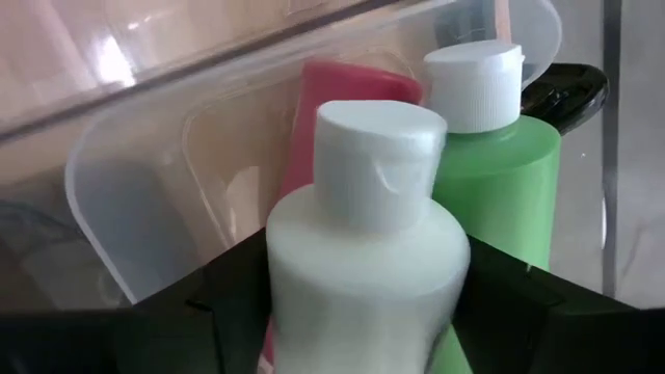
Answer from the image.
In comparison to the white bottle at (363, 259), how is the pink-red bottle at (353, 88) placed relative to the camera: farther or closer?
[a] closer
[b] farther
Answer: b
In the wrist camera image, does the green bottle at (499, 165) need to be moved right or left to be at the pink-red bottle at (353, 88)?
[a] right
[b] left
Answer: b
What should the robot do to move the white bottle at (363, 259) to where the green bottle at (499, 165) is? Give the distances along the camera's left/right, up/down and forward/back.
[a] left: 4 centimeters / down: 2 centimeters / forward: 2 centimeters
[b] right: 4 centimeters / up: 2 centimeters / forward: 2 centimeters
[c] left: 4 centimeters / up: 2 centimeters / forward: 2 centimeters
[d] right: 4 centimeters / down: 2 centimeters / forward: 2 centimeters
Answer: b
